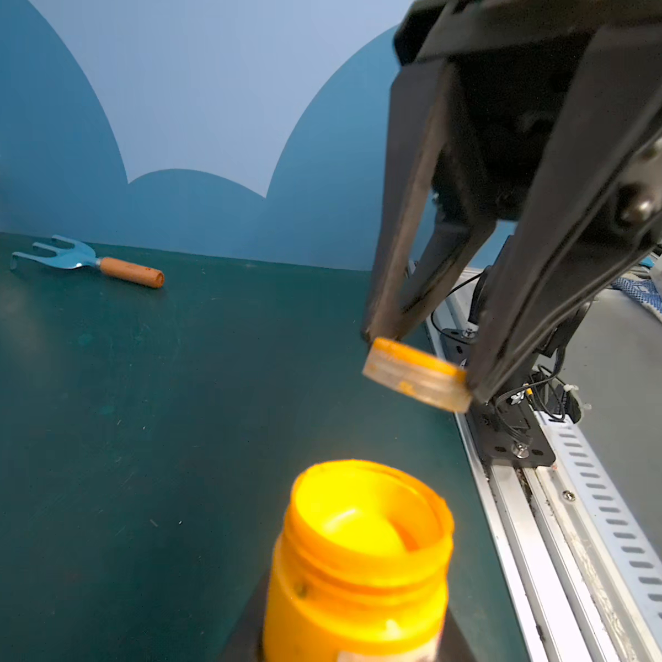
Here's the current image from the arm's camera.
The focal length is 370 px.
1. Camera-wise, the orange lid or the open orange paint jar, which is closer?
Looking at the orange lid and the open orange paint jar, what sits nearer the lens is the open orange paint jar.
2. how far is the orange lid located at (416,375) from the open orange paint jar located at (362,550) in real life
Measured in 3D, the distance from the open orange paint jar to the orange lid is 5.6 cm.
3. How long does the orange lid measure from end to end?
Based on the photo, the length of the orange lid is estimated at 3.2 cm.
